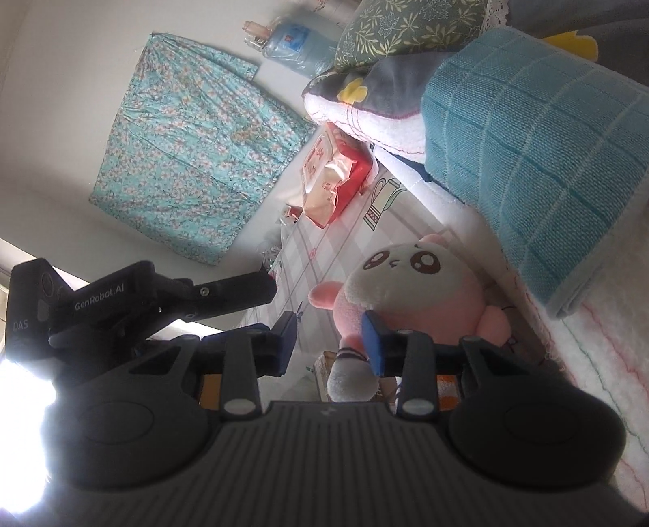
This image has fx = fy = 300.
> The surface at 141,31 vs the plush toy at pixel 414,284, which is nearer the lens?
The plush toy at pixel 414,284.
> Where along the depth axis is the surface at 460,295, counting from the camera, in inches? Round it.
About 5 inches.
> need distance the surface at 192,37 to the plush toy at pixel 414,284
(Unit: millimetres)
About 2172 millimetres.
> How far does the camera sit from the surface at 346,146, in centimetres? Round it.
About 38 centimetres.
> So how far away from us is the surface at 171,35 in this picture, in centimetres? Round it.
About 145 centimetres.
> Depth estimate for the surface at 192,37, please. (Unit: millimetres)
About 1492 millimetres.
